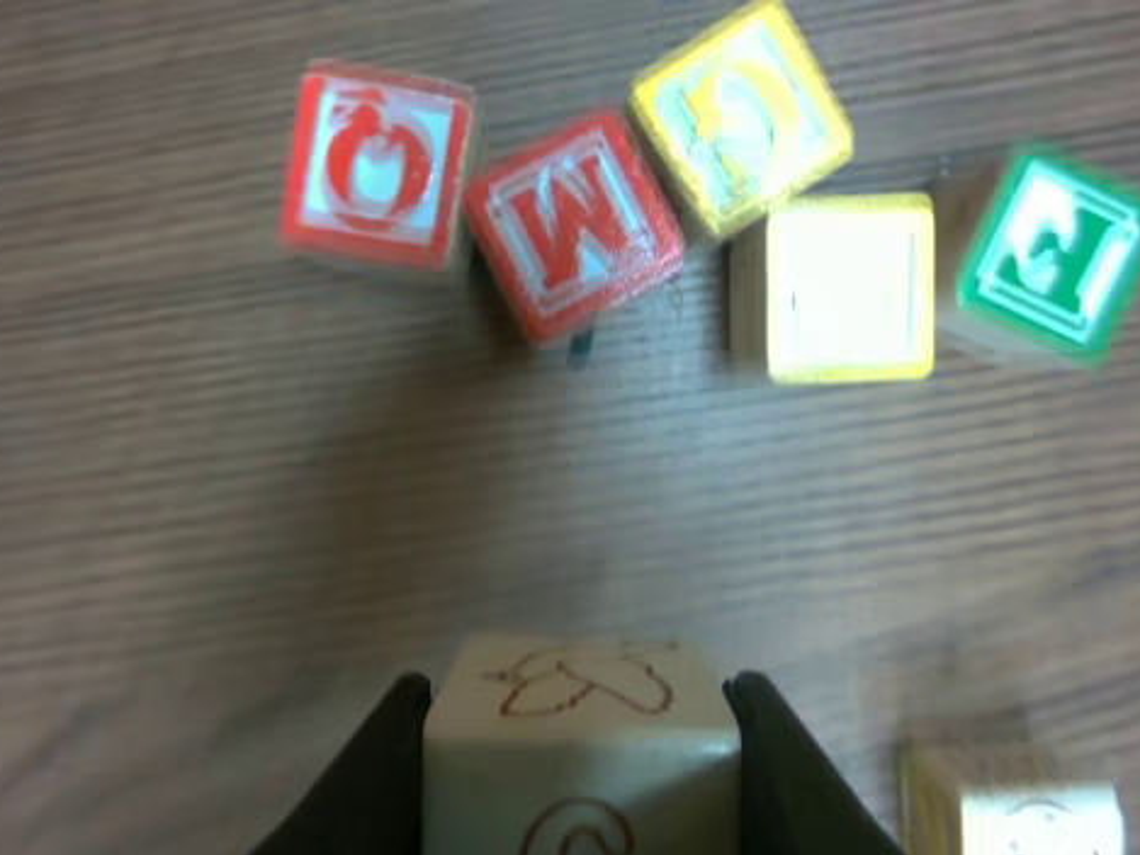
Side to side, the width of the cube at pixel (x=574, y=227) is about 31 millimeters.
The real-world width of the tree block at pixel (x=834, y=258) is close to 37 millimeters.
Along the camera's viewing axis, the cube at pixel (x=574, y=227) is 135 millimeters out.
